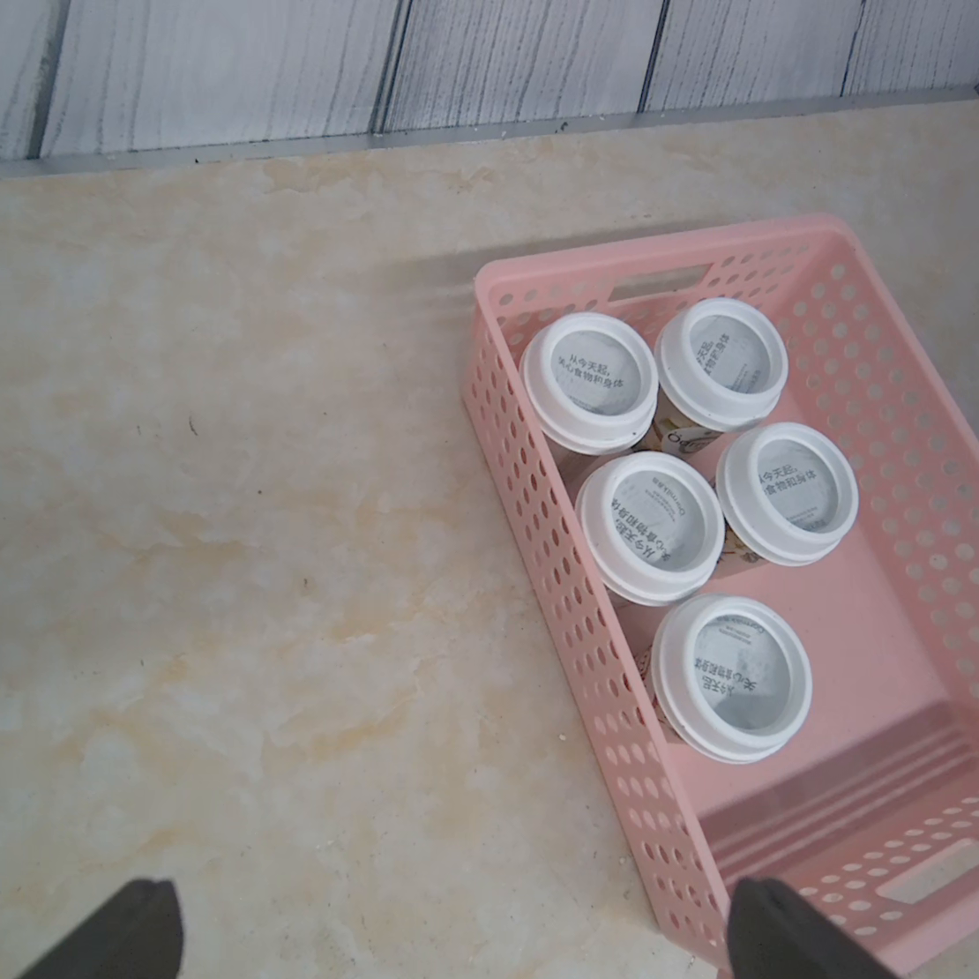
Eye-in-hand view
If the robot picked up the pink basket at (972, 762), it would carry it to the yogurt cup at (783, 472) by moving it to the left in the frame.
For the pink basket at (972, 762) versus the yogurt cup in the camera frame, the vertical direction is down.
